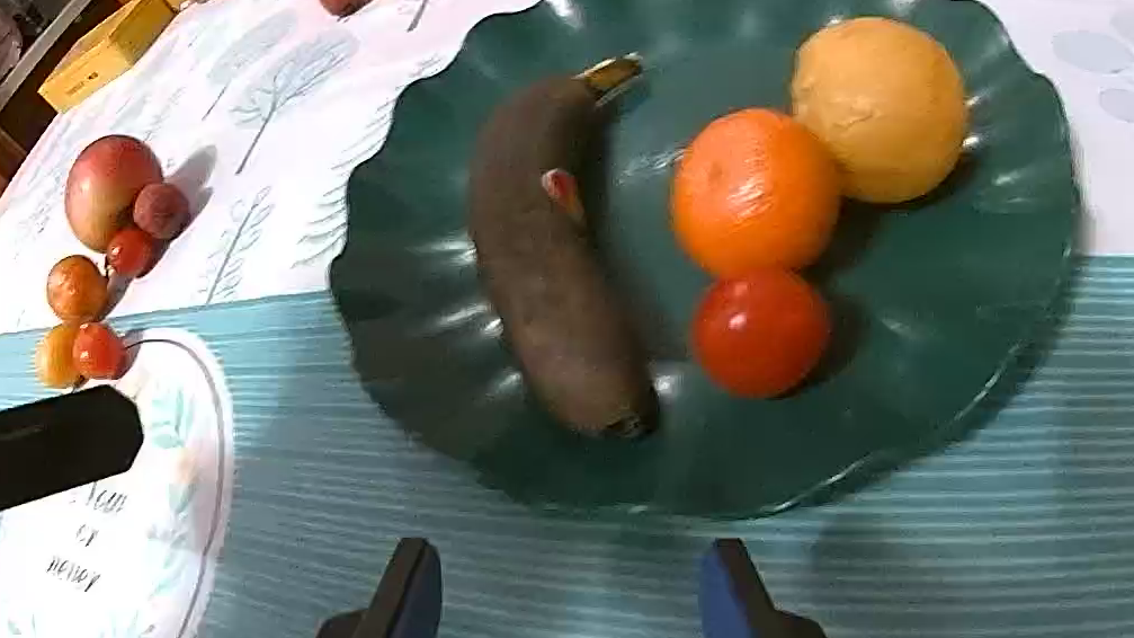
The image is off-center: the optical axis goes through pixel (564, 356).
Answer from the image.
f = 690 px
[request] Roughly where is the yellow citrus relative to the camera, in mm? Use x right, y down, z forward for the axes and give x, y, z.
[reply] (80, -64, 154)
